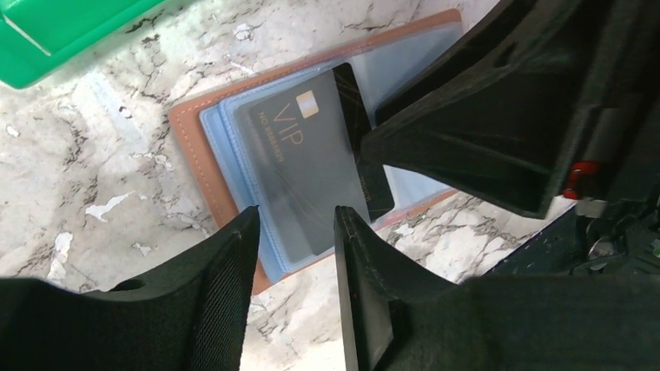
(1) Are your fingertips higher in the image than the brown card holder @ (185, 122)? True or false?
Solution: False.
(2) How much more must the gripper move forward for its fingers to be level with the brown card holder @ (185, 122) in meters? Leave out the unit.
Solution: 0.037
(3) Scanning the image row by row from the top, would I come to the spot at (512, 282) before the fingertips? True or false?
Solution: False.
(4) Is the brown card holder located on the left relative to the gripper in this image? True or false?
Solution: True.
